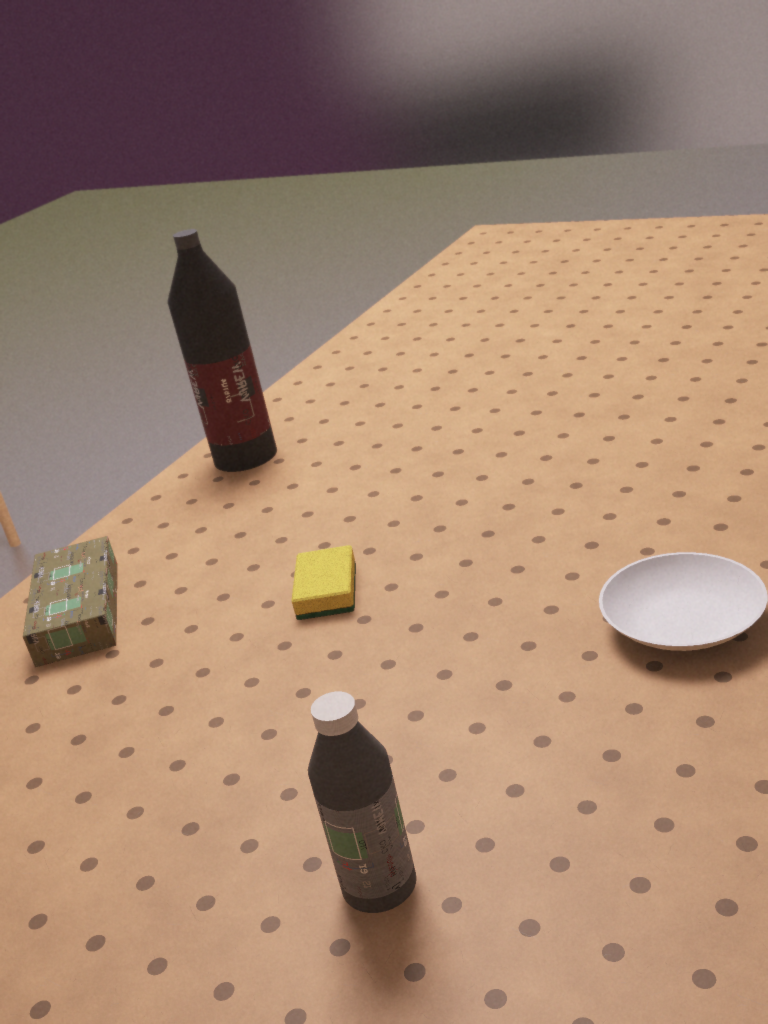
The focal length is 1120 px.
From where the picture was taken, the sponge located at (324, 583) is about 1157 millimeters away.
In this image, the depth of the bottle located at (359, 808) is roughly 757 millimeters.
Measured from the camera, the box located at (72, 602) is 1188 millimeters away.
